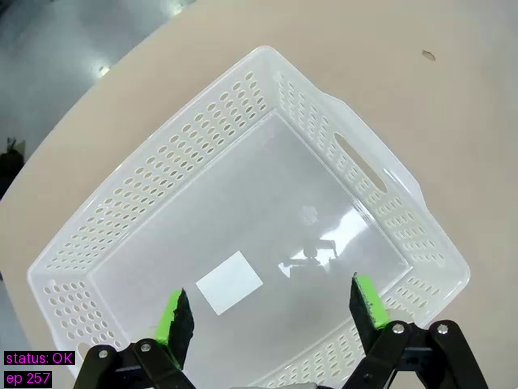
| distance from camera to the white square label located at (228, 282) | 245 millimetres |
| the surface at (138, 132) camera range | 279 millimetres |
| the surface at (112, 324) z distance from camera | 256 millimetres |
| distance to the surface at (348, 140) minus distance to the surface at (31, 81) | -1342 millimetres |
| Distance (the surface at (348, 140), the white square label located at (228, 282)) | 152 millimetres |
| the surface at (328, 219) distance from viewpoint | 237 millimetres |
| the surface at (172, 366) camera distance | 75 millimetres |
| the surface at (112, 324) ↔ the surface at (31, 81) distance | 2166 millimetres |
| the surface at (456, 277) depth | 151 millimetres |
